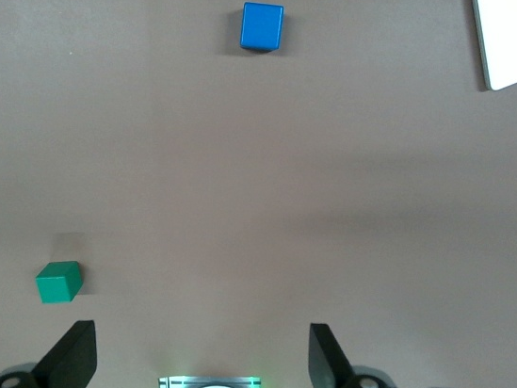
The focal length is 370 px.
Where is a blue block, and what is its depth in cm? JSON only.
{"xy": [262, 19], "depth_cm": 44.8}
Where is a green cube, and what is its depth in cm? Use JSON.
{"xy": [59, 281], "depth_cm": 56.7}
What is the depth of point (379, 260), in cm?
61.7
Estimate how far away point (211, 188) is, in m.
0.572
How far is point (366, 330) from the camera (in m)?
0.664
